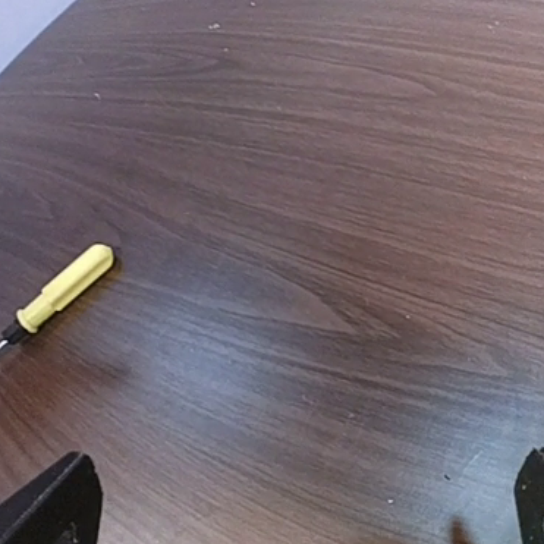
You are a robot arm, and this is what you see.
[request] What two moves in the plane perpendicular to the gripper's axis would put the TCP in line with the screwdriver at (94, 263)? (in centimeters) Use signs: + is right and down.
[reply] (-14.2, 6.4)
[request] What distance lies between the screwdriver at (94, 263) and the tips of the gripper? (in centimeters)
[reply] 26.5
